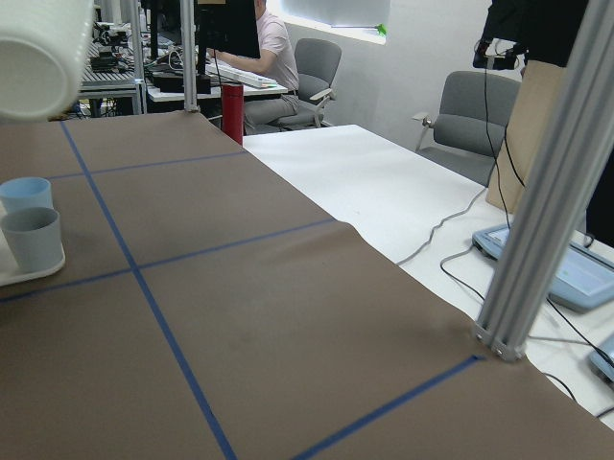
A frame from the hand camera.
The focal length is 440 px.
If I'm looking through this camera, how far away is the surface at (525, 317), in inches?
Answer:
Relative to the camera, the surface at (525, 317) sits at a depth of 22.0 in.
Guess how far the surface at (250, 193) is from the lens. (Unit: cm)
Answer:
The depth of the surface at (250, 193) is 98.2 cm.
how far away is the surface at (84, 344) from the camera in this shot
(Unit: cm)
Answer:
From the viewpoint of this photo, the surface at (84, 344) is 56.2 cm away.
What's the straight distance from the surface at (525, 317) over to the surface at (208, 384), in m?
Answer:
A string stretched from the surface at (525, 317) to the surface at (208, 384) would measure 0.399 m.
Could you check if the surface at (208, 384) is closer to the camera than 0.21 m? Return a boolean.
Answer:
false
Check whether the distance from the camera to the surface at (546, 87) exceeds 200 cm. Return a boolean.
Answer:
false
